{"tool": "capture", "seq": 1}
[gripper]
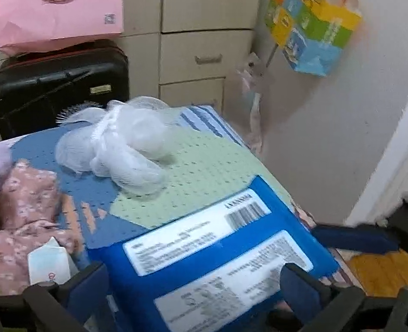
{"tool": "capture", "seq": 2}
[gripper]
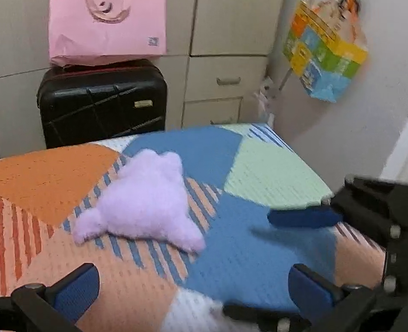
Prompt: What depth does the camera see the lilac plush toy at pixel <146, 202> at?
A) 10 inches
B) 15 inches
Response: A

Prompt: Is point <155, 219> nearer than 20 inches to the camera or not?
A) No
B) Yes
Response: B

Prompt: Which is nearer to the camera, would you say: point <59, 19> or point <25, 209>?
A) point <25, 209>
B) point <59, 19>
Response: A

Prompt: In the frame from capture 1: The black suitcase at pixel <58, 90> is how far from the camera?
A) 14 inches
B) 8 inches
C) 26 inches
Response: C

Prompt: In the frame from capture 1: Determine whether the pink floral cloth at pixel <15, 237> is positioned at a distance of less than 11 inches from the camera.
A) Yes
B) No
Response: A

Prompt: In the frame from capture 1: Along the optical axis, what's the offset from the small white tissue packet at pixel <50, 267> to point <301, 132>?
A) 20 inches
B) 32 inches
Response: B

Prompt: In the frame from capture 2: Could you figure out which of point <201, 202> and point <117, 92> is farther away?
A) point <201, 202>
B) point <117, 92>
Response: B

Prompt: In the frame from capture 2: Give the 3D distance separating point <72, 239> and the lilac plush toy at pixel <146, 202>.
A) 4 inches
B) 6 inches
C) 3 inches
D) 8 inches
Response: C

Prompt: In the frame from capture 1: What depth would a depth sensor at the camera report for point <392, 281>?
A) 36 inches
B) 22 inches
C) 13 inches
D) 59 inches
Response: A

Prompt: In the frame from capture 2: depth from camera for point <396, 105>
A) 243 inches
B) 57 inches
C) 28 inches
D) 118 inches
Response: C

